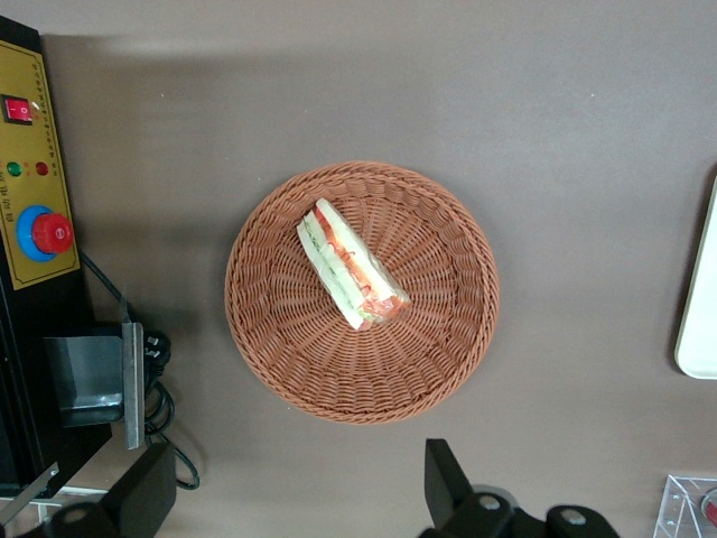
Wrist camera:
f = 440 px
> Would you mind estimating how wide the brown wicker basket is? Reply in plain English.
Close to 0.291 meters.
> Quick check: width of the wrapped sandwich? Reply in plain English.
0.054 meters
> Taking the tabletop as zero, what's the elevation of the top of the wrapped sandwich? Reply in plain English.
Its top is 0.134 meters up.
